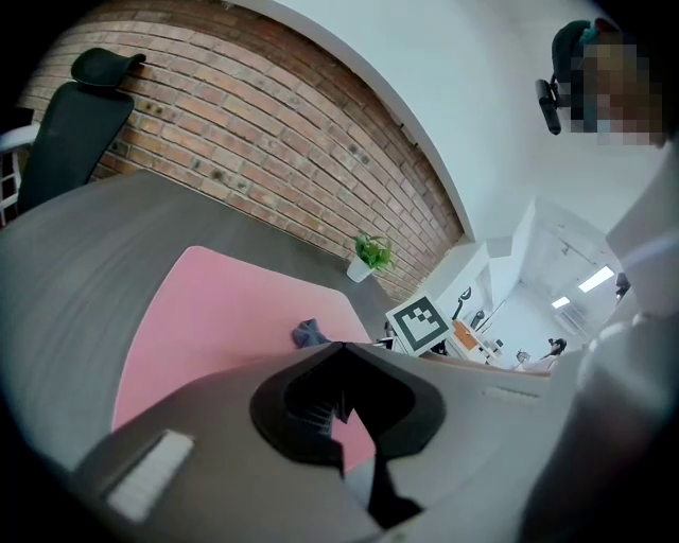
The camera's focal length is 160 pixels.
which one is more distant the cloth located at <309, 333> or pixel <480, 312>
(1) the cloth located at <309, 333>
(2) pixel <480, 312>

2

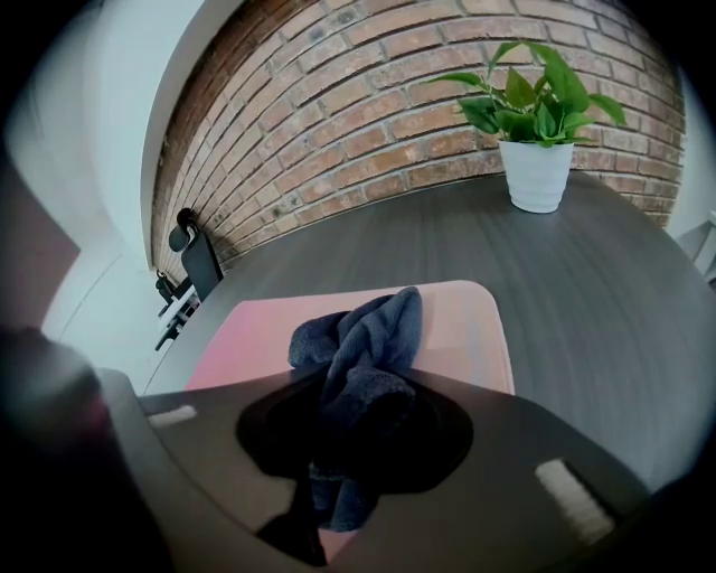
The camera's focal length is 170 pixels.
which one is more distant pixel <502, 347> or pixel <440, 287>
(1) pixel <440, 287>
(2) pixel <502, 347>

1

